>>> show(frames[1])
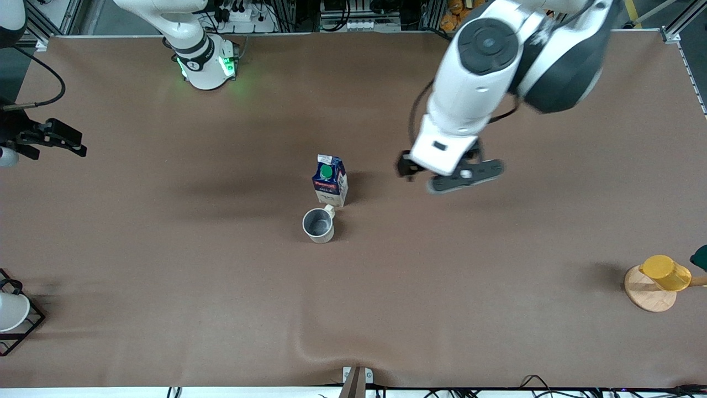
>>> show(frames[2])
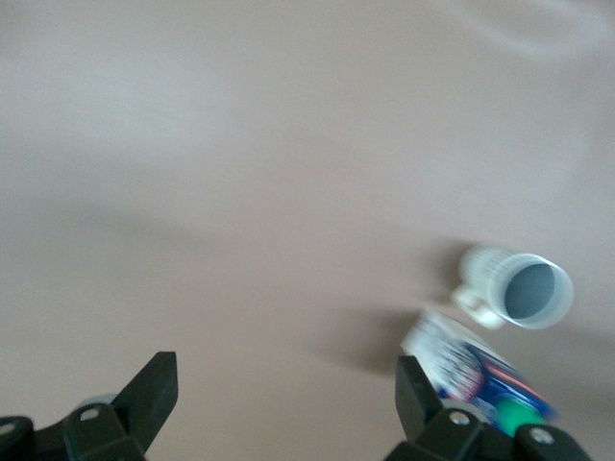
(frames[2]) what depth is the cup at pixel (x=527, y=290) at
49.6 cm

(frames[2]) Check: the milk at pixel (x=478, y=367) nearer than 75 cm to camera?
yes

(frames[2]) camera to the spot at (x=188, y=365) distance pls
55.3 cm

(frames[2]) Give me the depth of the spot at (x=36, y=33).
49.2 cm

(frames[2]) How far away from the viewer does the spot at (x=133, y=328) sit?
54.6 cm

